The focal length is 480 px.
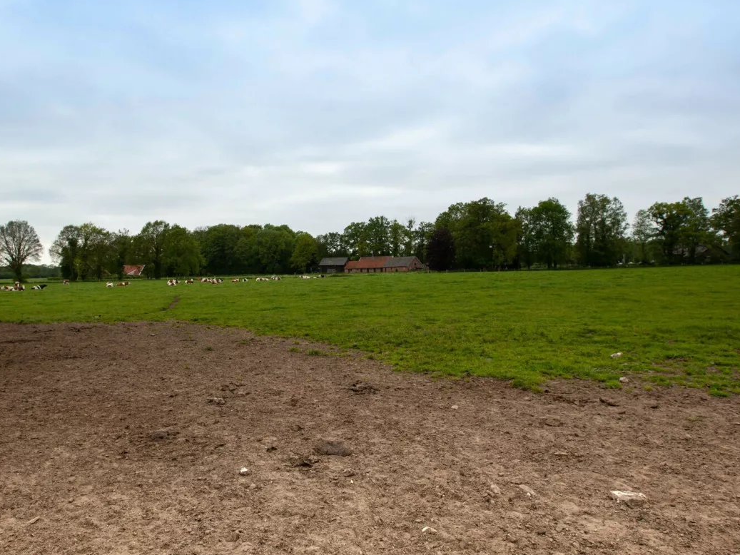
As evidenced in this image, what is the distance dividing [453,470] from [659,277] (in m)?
50.0

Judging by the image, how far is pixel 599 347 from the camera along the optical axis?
49.6ft

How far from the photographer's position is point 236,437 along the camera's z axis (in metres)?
7.50

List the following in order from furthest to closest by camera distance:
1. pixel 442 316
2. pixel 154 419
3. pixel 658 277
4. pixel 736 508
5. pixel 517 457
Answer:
pixel 658 277 → pixel 442 316 → pixel 154 419 → pixel 517 457 → pixel 736 508

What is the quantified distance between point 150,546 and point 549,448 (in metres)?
5.51

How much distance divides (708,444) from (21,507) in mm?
9220

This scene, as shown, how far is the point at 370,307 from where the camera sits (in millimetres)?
27954

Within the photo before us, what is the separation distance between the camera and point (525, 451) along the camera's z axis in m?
7.21

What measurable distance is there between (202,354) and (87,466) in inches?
344

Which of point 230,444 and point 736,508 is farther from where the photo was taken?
point 230,444

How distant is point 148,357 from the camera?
14.2 m

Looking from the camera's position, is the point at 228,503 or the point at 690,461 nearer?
the point at 228,503

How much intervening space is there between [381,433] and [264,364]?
6.37 metres

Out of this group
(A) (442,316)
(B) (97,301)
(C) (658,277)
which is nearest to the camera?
(A) (442,316)

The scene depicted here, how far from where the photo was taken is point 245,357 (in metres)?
14.3

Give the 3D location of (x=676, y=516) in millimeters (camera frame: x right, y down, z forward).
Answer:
(3168, 2513, 5452)

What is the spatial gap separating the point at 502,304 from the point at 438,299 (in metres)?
5.21

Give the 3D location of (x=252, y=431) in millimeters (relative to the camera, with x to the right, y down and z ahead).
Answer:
(-1989, 2576, 7782)

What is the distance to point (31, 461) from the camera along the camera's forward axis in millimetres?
6324

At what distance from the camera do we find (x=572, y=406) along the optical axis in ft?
31.1

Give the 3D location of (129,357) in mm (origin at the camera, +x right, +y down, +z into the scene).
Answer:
(-7623, 2536, 14323)

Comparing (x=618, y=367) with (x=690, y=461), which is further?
(x=618, y=367)

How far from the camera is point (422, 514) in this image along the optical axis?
208 inches
